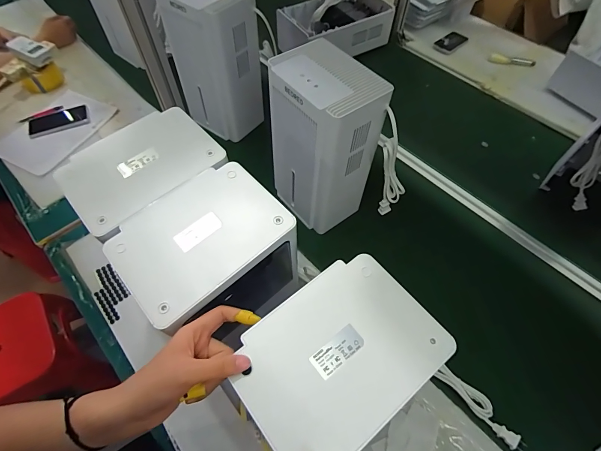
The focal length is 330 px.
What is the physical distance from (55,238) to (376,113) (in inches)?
30.47

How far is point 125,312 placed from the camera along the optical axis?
0.70 metres

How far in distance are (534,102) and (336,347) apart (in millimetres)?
1136

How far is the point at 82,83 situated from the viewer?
108.3cm

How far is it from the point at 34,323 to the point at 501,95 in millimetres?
1587

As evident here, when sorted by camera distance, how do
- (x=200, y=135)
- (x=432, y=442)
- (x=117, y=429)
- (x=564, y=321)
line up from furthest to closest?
(x=564, y=321)
(x=432, y=442)
(x=200, y=135)
(x=117, y=429)

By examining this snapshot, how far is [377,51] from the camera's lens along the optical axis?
3.935ft

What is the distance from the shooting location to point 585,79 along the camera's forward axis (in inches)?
40.40

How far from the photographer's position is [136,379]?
1.005ft

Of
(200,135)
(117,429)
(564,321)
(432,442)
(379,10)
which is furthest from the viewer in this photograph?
(379,10)

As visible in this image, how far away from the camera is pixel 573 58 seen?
1.05 metres

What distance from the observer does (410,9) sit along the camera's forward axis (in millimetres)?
1201

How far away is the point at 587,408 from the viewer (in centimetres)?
64.6

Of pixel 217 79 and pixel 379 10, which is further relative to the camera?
pixel 379 10

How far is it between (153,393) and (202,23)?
0.71 metres

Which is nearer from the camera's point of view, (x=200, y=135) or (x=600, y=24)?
(x=200, y=135)

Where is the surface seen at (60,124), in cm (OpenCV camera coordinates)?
(-69.9, -29.5, 97.4)

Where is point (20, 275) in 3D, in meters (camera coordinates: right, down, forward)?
(-1.282, 0.226, 1.531)

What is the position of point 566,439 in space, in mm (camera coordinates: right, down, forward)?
(500, 402, 629)

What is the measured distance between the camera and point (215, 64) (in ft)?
2.65

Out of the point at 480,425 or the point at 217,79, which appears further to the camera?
the point at 217,79

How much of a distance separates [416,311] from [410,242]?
65.5 cm

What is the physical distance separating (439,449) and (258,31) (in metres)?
0.93
